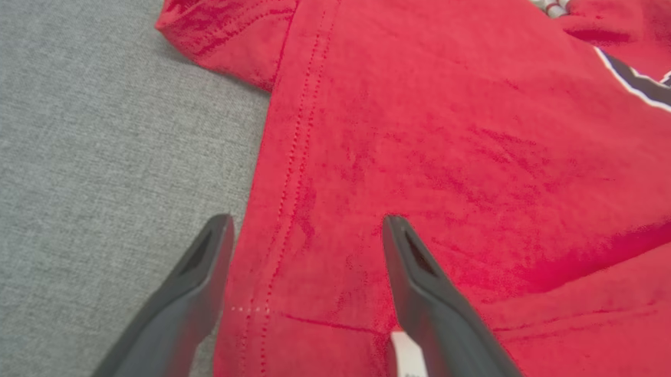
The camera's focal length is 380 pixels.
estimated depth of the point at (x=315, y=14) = 6 inches.
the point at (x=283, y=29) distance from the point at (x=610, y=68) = 6 inches.
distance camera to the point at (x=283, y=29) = 6 inches.
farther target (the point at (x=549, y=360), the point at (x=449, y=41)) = The point at (x=449, y=41).
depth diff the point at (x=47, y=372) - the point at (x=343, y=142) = -2 inches.
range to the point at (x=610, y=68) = 7 inches.
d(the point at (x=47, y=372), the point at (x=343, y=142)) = 5 inches.
